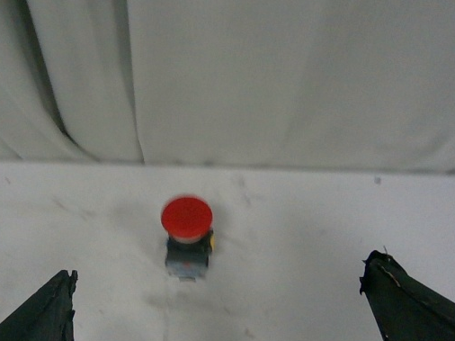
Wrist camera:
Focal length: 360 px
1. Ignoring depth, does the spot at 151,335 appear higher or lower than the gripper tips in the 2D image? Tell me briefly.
The spot at 151,335 is lower in the 2D image.
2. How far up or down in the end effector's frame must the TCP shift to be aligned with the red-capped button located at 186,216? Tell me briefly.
You'd move 7.9 centimeters down.
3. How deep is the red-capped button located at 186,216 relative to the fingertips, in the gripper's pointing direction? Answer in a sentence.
The fingertips would draw even with the red-capped button located at 186,216 after a forward move of 14.4 centimeters.
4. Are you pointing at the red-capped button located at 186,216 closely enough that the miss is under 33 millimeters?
no
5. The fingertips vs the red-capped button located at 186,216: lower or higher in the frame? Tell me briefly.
The fingertips are lower in the frame.
